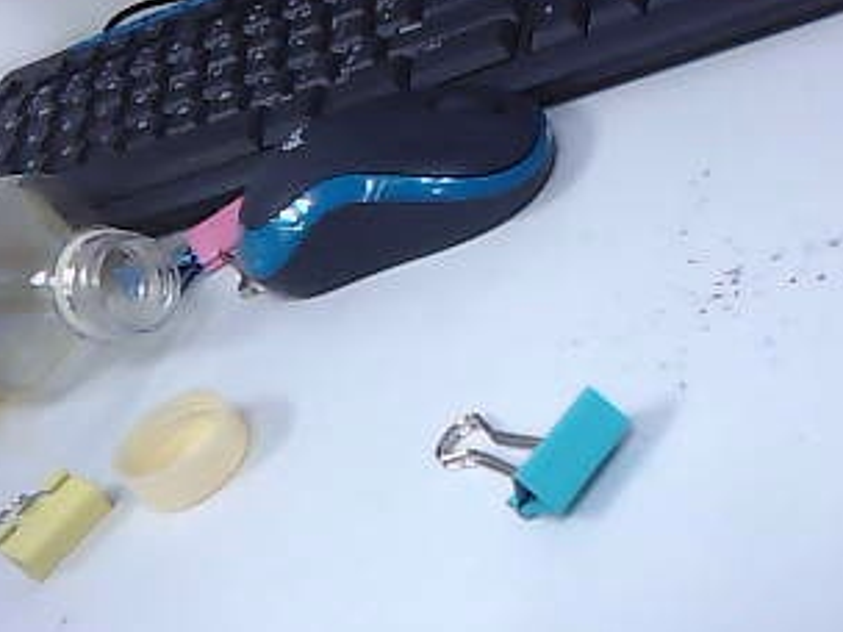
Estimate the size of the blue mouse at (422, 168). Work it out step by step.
True size ≈ 9.2 cm
Edge pixels: (242, 234), (547, 123)
Apparent size = √((547 − 242)² + (234 − 123)²) = 325 px
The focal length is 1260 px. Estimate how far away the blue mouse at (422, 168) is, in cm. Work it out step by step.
Distance = focal length × true size / apparent size = 1260 × 9.2 / 325 = 35.7 cm
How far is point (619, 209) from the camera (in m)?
0.326
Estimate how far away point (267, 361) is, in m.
0.350
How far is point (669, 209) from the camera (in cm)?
31.6
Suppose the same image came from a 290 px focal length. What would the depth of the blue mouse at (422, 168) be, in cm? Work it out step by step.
Distance = focal length × true size / apparent size = 290 × 9.2 / 325 = 8.2 cm
